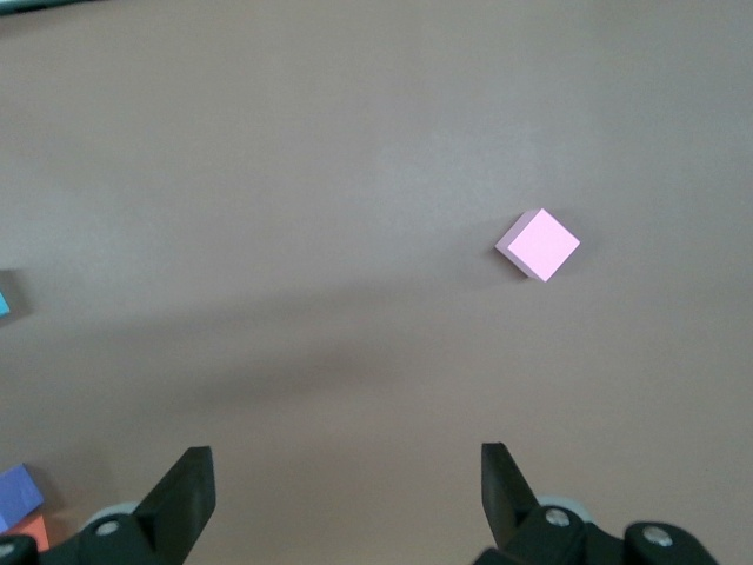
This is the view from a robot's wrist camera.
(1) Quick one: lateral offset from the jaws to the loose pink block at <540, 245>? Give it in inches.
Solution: About 7.7 inches to the right, I think.
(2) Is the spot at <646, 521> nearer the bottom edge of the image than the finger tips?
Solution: Yes.
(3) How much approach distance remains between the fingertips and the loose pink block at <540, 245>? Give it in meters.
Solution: Around 0.356 meters to go.
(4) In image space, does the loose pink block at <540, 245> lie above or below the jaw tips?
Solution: In the image, the loose pink block at <540, 245> is above the jaw tips.
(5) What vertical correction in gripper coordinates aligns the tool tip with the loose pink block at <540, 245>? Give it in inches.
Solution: It's 2.5 inches up.
